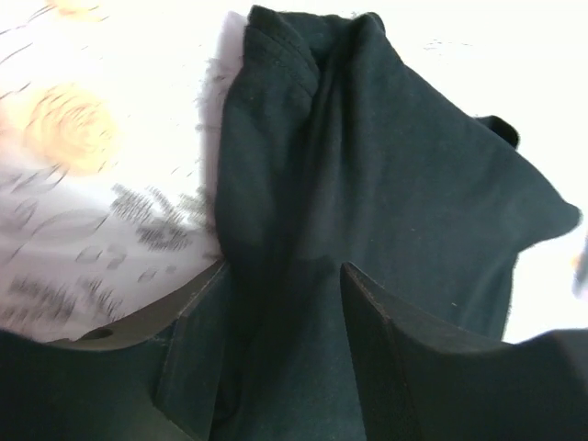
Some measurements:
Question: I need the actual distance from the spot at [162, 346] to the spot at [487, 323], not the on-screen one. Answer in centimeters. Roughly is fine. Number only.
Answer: 26

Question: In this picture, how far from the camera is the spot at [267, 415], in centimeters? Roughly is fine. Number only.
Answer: 15

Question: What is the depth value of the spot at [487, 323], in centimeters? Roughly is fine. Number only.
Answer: 26

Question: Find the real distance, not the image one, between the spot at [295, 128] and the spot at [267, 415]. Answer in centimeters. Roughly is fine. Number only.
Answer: 12

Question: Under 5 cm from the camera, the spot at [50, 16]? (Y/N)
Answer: N.

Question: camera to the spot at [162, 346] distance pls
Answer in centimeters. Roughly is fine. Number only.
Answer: 7

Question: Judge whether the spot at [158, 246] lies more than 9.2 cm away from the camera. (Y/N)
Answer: Y.

